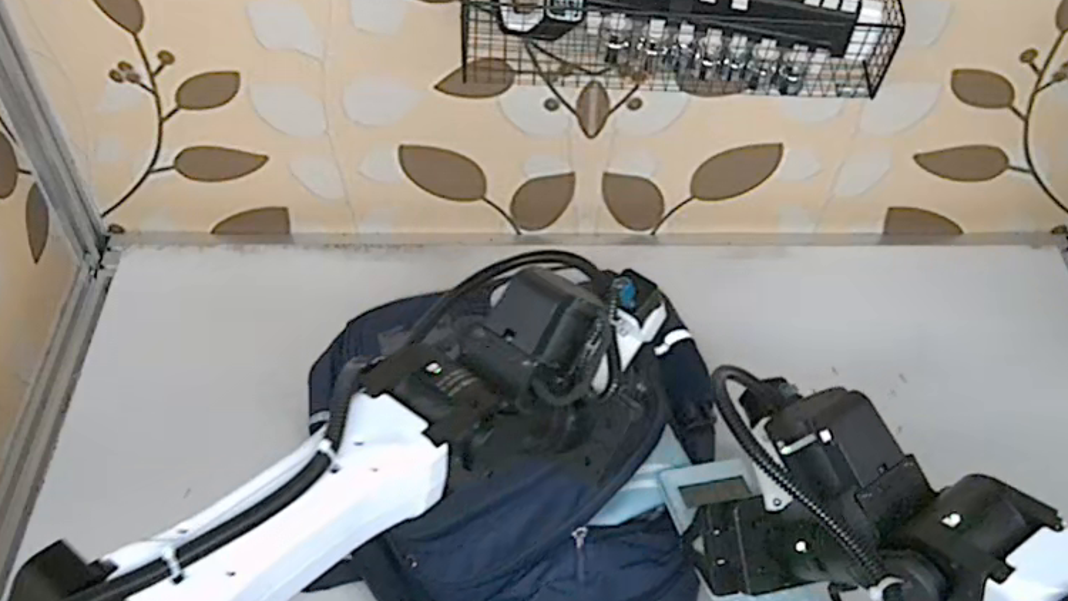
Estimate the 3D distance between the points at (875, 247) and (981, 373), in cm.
21.5
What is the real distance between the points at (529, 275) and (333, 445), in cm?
17.0
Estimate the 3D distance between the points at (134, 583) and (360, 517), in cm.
11.7
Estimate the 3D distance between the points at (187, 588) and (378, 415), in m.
0.142
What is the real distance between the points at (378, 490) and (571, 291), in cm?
17.5
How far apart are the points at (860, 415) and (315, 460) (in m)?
0.322
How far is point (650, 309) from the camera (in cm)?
73.8
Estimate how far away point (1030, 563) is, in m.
0.547
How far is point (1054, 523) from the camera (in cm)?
56.6
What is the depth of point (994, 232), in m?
1.260
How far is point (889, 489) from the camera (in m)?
0.625
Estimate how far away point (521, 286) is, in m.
0.639
